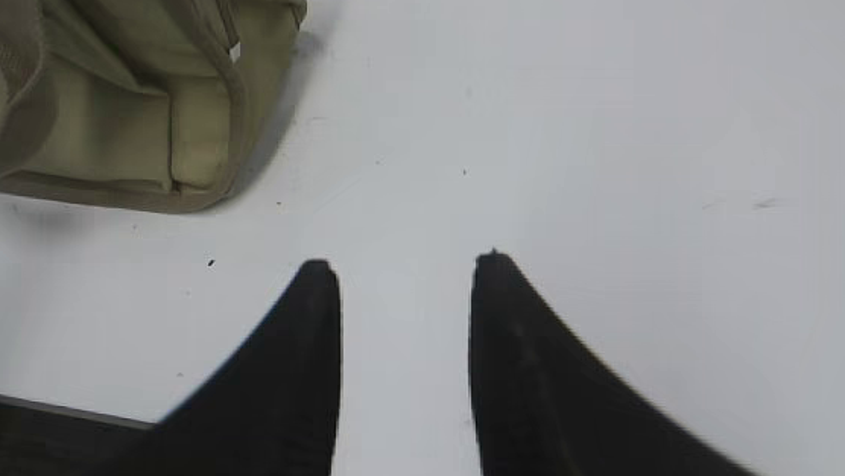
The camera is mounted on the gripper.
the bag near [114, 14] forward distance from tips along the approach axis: 23.9 centimeters
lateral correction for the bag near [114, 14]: 12.7 centimeters to the left
